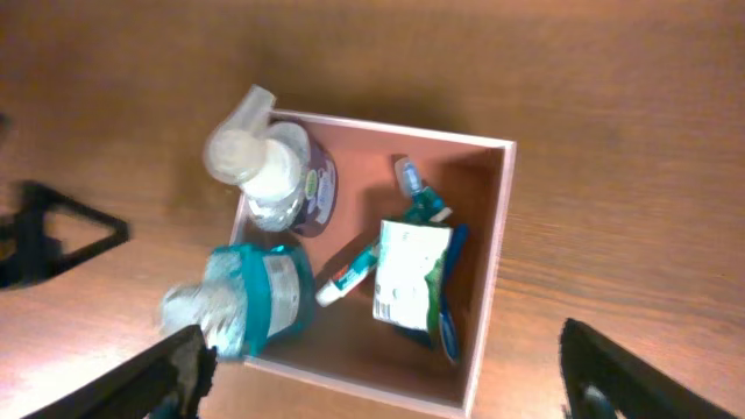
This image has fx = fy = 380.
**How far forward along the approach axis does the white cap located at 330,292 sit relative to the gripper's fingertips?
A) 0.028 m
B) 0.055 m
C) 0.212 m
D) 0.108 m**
C)

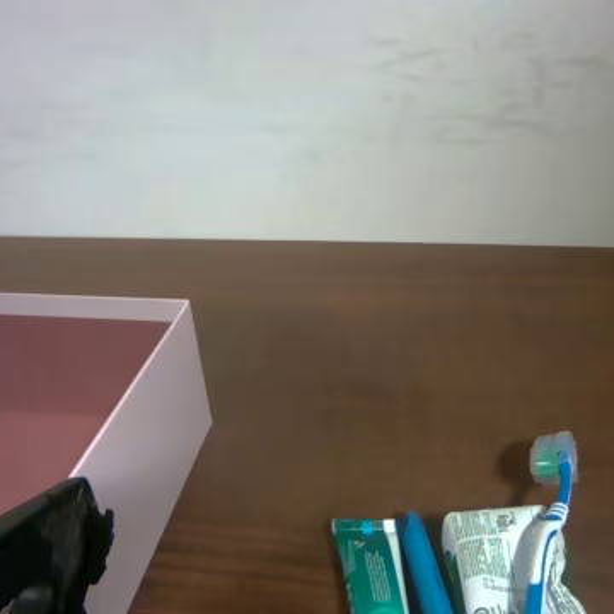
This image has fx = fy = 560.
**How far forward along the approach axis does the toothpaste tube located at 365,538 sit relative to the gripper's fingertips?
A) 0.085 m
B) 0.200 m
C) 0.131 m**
C)

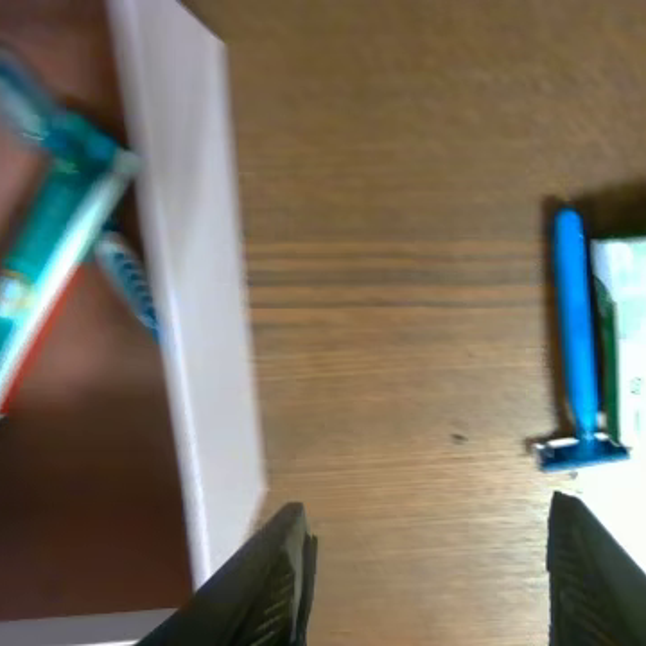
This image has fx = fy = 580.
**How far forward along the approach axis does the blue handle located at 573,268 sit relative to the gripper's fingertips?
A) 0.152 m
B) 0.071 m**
A)

